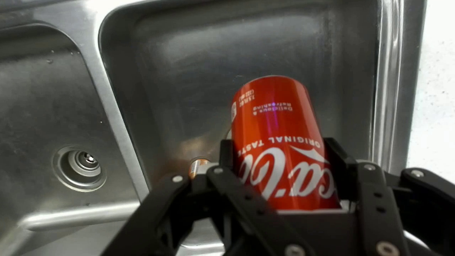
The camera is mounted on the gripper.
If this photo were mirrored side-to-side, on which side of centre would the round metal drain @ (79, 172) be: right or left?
right
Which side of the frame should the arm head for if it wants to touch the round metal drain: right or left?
left
